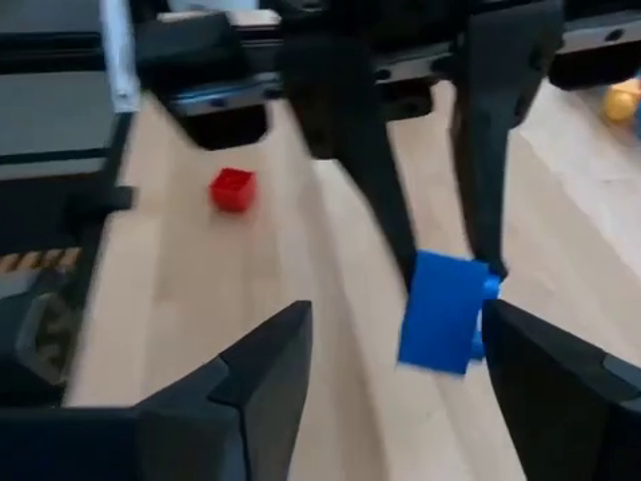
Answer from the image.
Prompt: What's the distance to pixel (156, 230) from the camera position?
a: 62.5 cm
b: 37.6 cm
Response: b

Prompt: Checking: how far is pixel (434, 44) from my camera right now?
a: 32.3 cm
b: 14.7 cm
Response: b

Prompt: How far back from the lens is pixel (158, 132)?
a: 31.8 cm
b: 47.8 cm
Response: b

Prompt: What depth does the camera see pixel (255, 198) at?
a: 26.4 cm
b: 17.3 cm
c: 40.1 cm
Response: c

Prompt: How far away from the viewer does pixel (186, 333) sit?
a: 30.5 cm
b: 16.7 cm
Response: a

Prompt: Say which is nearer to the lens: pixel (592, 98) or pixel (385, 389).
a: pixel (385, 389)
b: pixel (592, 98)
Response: a

